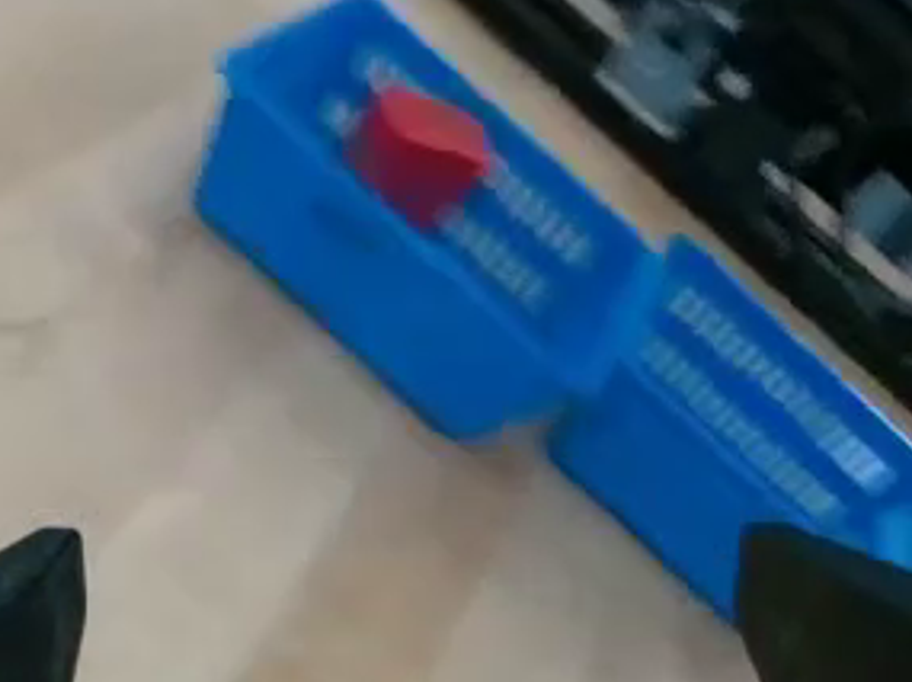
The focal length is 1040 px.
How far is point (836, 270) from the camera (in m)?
0.582
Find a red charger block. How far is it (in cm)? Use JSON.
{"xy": [420, 142], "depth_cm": 34.5}
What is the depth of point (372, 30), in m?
0.394
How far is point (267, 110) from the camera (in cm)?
31.1
